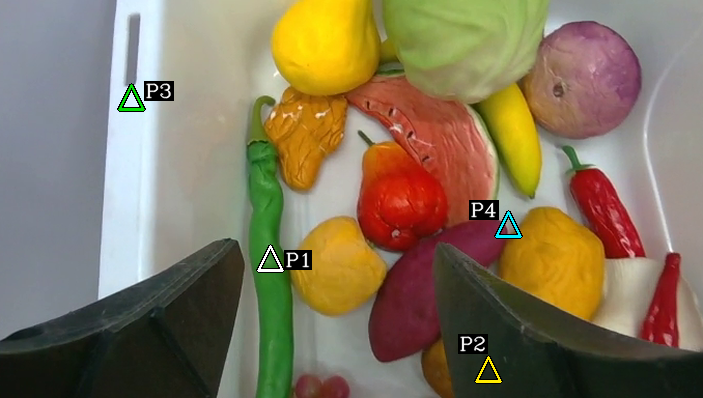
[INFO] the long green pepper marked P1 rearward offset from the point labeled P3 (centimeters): 8.2
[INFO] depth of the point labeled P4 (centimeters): 31.8
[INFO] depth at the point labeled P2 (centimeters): 8.7
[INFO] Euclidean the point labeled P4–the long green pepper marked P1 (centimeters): 16.7
